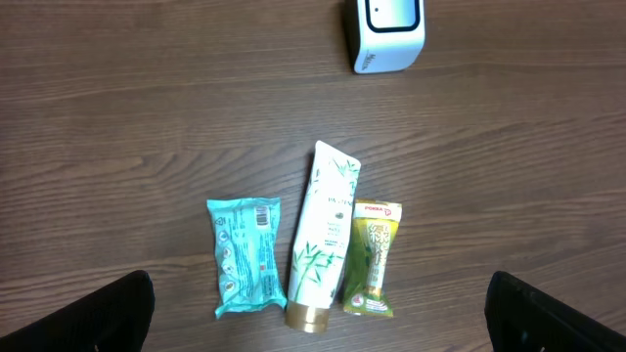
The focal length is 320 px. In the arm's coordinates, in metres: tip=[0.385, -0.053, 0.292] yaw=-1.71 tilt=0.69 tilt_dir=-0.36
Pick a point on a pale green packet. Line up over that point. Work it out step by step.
Pale green packet: pixel (246, 216)
Going straight down, the gripper lands at: (270, 256)
Gap right in the image ~ -0.028 m
Gap up in the image ~ 0.044 m
Image right, in the arm's axes = (cos(yaw), sin(yaw)) = (cos(-1.71), sin(-1.71)) = (-0.139, -0.990)
Image up, in the arm's axes = (-sin(yaw), cos(yaw)) = (0.990, -0.139)
Move = gap right * image right + gap up * image up = -0.028 * (-0.139, -0.990) + 0.044 * (0.990, -0.139) = (0.047, 0.022) m
Target = tip + move = (0.385, -0.053) + (0.047, 0.022) = (0.432, -0.031) m
Length of the move = sqrt(0.047**2 + 0.022**2) = 0.052 m
Lined up already (within 0.02 m)? 0.052 >= 0.02, so no
